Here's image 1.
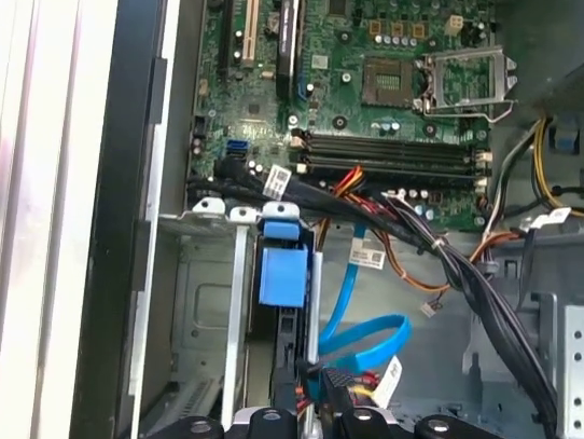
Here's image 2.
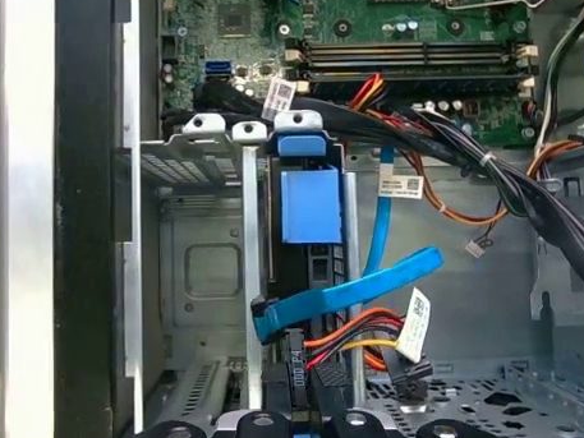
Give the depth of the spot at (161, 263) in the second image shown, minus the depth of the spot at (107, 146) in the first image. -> 14.4 cm.
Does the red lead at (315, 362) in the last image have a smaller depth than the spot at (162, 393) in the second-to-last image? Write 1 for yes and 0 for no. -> 1
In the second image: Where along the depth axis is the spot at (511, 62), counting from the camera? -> About 32.5 cm.
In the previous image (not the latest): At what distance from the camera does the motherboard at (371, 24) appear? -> About 35.9 cm.
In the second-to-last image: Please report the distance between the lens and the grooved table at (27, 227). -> About 35.6 cm.
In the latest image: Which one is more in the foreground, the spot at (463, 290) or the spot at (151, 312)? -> The spot at (151, 312).
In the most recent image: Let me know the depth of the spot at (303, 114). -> About 18.3 cm.
